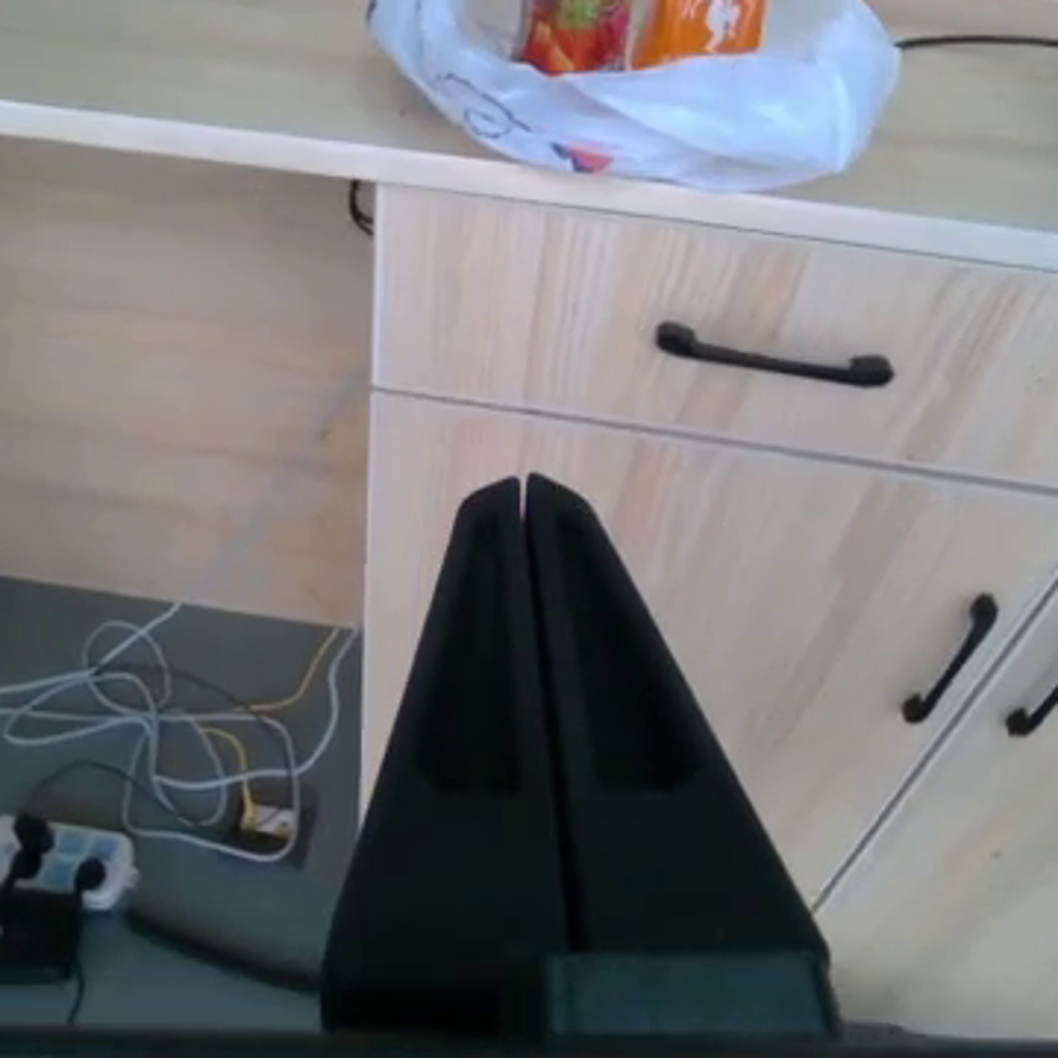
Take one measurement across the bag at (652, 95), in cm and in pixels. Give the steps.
Physical size ≈ 21.1 cm
Opposite edges: (427, 95), (886, 95)
Size in pixels = 886 - 427 = 459 px
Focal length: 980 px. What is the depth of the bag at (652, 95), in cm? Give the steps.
Depth = focal length × physical size / size in pixels = 980 × 21.1 / 459 = 45.1 cm
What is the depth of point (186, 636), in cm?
140.5
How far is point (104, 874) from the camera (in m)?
1.150
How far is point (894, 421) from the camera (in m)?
0.557
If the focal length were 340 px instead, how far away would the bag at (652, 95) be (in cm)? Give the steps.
Depth = focal length × physical size / size in pixels = 340 × 21.1 / 459 = 15.6 cm
